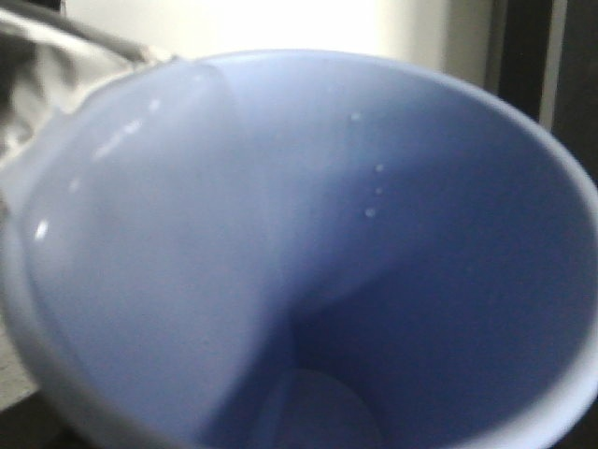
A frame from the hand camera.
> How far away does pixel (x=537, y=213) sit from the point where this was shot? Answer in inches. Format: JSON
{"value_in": 2.8}
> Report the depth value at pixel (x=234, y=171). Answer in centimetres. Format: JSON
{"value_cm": 10.4}
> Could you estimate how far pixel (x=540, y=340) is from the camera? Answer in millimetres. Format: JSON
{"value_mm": 69}
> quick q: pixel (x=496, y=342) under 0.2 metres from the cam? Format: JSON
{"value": true}
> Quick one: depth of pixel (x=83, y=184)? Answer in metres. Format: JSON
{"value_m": 0.080}
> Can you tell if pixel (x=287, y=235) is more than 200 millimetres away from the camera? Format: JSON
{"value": false}
